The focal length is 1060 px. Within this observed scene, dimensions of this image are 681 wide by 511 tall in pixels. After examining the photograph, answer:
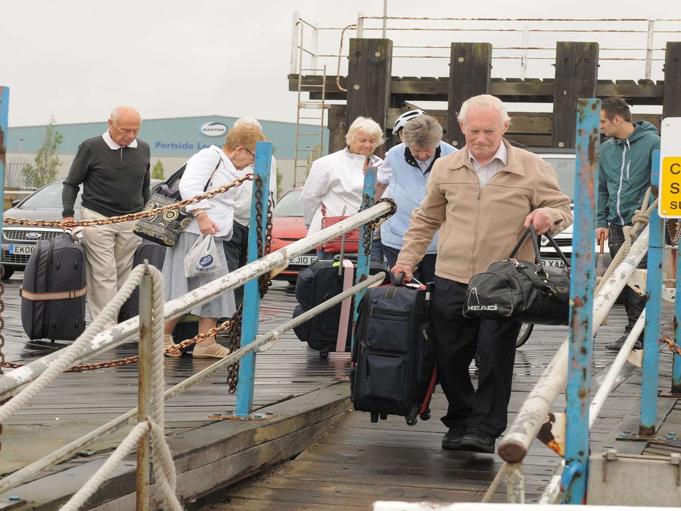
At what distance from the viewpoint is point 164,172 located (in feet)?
222

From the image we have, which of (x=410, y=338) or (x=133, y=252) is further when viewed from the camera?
(x=133, y=252)

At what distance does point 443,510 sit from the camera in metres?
1.91

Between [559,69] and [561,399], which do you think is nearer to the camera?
[561,399]

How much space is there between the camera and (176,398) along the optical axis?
541 centimetres

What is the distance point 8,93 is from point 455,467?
8.49ft

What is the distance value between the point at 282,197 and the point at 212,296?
1117 centimetres

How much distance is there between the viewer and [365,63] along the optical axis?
16984 millimetres

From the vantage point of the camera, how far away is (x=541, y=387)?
107 inches

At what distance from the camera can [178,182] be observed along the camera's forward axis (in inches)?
287

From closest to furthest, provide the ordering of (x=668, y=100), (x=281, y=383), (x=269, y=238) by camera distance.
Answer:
(x=269, y=238) → (x=281, y=383) → (x=668, y=100)

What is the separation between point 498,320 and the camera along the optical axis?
15.7ft

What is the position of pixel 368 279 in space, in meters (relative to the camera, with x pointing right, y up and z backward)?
(0.15, -0.13, -5.80)

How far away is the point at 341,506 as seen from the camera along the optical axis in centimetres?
421

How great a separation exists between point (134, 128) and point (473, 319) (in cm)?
390

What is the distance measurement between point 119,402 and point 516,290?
2.12 meters

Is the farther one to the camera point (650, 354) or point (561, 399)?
point (561, 399)

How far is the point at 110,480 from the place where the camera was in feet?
11.4

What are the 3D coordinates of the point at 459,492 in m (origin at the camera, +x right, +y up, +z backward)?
(0.48, -0.96, -4.32)

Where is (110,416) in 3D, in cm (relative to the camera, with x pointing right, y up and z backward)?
(-104, -73, -482)

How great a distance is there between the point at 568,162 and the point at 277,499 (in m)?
8.95

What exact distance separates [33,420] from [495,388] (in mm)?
2083

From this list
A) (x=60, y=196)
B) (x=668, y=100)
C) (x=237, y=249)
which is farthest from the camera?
(x=668, y=100)
